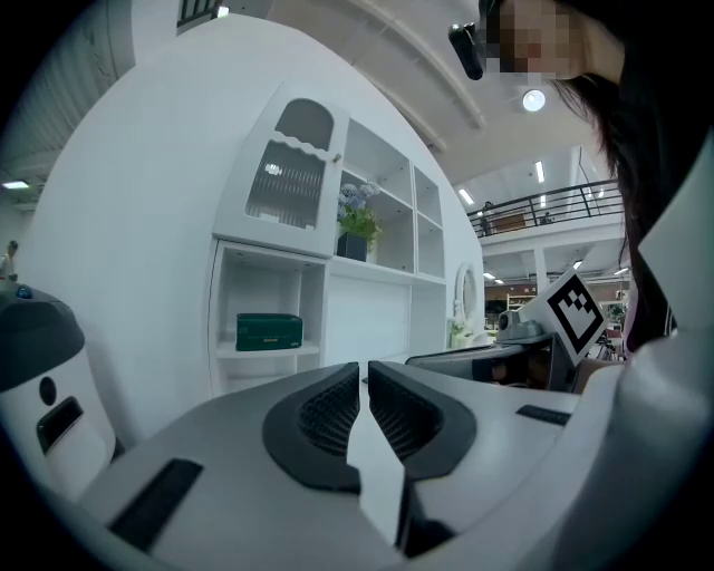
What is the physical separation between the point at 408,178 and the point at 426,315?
2.453ft

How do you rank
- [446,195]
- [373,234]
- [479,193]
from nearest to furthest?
[373,234]
[446,195]
[479,193]

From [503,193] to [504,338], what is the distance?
663.7 centimetres

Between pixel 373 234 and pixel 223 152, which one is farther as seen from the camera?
pixel 373 234

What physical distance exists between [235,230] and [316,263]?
0.710 feet

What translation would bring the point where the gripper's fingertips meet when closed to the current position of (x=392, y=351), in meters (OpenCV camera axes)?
(0.186, 0.342, 0.807)

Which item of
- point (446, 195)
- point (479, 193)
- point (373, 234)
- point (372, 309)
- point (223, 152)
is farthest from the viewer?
point (479, 193)

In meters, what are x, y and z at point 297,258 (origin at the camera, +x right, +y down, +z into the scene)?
(-0.155, -0.064, 0.412)

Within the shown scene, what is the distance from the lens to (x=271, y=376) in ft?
1.781

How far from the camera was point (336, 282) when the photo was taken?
0.749 meters

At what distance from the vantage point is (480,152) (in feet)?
12.313

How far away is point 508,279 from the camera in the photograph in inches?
207.92

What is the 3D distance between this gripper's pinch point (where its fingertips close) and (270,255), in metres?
0.378

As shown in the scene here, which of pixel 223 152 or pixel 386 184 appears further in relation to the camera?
pixel 386 184

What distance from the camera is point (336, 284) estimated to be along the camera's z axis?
2.454ft

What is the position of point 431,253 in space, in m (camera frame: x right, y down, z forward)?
(0.417, -0.169, 0.912)

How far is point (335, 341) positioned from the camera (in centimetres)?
72.2

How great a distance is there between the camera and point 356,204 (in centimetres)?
50.1

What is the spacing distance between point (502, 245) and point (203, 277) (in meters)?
4.817

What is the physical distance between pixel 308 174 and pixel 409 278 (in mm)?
544

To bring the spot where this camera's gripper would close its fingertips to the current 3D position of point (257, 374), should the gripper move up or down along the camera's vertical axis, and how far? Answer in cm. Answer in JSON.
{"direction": "down", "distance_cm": 27.7}

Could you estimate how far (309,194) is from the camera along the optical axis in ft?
1.392

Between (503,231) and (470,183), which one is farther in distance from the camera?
(470,183)

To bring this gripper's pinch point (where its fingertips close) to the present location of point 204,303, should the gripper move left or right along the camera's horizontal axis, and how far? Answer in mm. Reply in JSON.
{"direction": "left", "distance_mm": 332}

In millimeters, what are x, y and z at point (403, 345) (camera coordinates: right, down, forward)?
(275, 380, 976)

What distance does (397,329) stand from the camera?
0.953 meters

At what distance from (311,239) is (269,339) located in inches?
10.57
